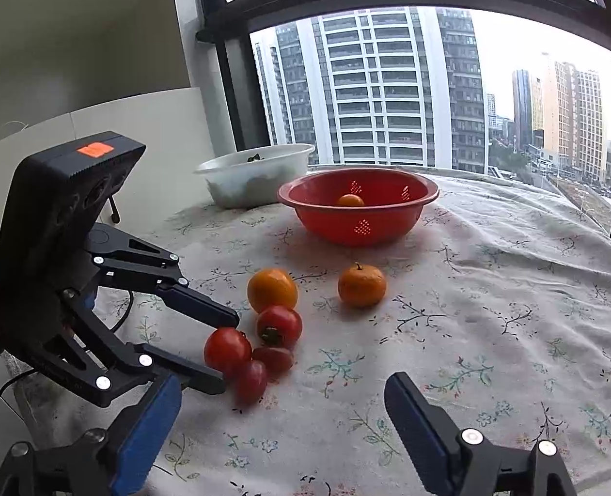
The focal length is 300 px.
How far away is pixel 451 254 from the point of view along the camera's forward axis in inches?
11.58

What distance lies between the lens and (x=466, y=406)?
0.14 metres

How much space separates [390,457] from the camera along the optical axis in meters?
0.12

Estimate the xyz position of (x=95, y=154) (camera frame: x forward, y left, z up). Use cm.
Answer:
(11.3, 9.9, 5.0)

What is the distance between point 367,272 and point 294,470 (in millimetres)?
154

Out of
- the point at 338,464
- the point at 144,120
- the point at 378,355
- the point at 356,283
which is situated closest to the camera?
the point at 338,464

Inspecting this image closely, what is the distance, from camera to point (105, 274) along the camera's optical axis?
163mm

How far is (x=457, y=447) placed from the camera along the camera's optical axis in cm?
6.3

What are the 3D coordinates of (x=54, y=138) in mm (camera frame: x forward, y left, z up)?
(383, 459, 235)

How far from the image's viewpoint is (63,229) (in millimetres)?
111

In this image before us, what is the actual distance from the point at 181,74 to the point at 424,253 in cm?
78.6

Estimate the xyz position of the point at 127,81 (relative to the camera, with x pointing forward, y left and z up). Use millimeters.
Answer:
(714, 537, 562)

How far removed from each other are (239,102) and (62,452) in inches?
34.77

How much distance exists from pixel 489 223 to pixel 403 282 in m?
0.22

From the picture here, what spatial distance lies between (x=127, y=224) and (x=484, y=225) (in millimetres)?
671

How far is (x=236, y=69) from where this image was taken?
2.424 feet

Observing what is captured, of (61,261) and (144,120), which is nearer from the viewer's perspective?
(61,261)

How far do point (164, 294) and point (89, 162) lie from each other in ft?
0.36

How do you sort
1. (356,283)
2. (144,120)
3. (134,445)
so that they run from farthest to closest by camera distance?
(144,120) > (356,283) > (134,445)

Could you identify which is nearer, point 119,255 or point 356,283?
point 119,255

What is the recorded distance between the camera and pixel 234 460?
125 mm

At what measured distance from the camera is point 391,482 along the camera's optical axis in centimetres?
10.4

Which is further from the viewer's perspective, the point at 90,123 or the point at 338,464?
the point at 90,123
